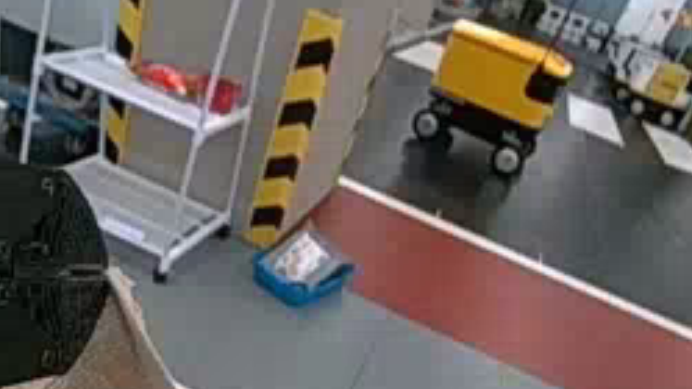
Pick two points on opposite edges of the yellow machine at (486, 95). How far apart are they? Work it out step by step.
Physical size ≈ 70.3 cm
Endpoints: (437, 74), (547, 121)
Size in pixels = √((547 − 437)² + (121 − 74)²) = 120 px
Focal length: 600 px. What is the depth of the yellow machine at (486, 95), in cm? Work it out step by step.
Depth = focal length × physical size / size in pixels = 600 × 70.3 / 120 = 351.5 cm
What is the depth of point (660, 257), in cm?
332.5
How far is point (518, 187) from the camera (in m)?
3.668
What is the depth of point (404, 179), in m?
3.208
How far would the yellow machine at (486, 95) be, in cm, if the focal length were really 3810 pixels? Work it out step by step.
Depth = focal length × physical size / size in pixels = 3810 × 70.3 / 120 = 2232.0 cm
